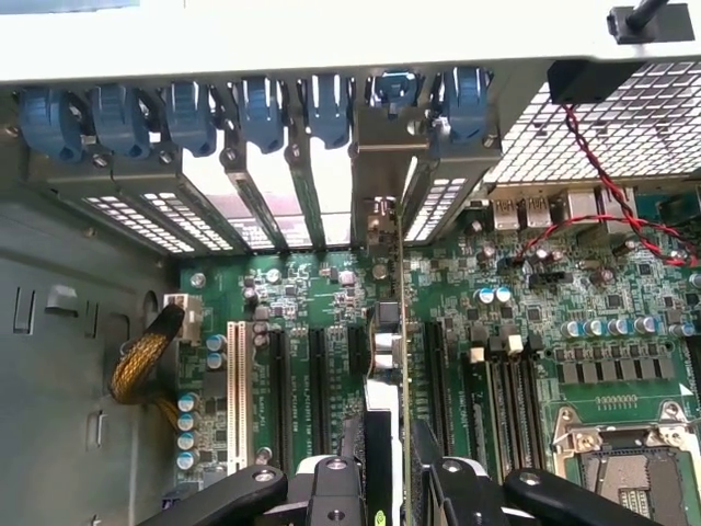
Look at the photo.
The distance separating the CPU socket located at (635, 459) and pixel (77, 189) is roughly 27.8 centimeters.
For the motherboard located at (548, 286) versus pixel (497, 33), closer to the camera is pixel (497, 33).
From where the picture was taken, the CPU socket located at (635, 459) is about 21.9 centimeters away.
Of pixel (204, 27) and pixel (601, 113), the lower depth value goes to pixel (204, 27).
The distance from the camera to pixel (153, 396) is 20.4 centimeters.
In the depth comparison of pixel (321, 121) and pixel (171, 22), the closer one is pixel (171, 22).
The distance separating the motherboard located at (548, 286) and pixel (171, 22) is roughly 21.6 centimeters.
